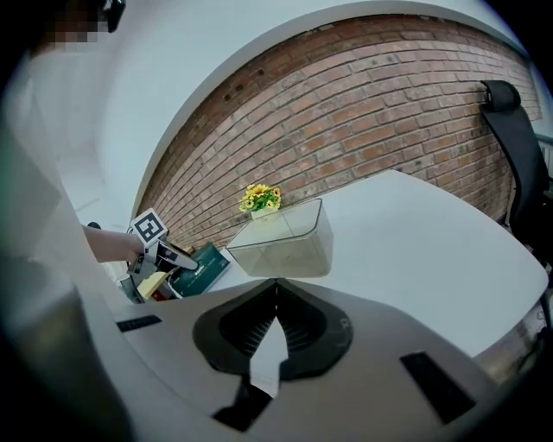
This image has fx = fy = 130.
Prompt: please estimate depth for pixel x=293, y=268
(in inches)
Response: roughly 9 inches

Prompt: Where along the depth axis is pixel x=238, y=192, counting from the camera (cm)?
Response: roughly 70 centimeters

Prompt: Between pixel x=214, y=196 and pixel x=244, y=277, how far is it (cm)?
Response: roughly 61 centimeters

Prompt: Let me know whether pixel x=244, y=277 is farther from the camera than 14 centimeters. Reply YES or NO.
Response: YES

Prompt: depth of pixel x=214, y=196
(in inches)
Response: roughly 30 inches

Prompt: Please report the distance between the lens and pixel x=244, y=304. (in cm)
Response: roughly 6 centimeters

